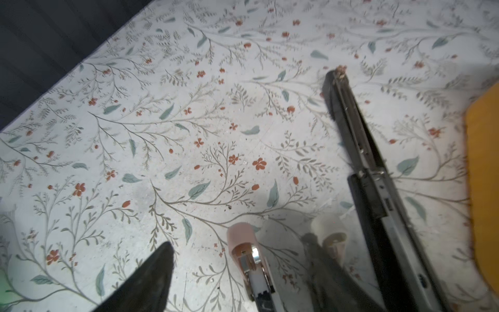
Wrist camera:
1. Straight-line distance, gripper fingertips to the small pink stapler @ <244, 250> (meters)? Leave out the unit.
0.041
